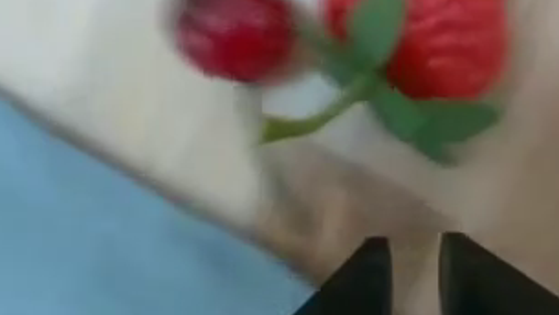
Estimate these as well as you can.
checking depth order, the point at 209,292 or the dark red cherry seen at 237,21 nearer the camera? dark red cherry seen at 237,21
is the point at 394,198 behind the point at 462,70 depth-wise
(yes/no) Yes.
Estimate how far the dark red cherry seen at 237,21 lies from the red strawberry seen at 426,6 in the physical scene. (Unit: m) Digits only. 0.034
The point at 145,271 is how far from the camera? (Unit: m) Digits only. 0.135
